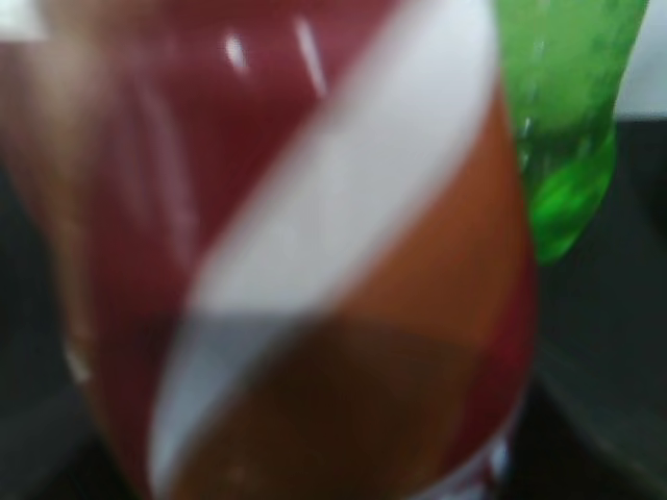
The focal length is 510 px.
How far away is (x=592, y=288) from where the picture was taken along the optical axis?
0.202 meters

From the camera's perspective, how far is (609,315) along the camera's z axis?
19.1cm

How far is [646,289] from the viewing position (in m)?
0.200

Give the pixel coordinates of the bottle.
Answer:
(313, 261)

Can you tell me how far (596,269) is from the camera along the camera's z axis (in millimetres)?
210
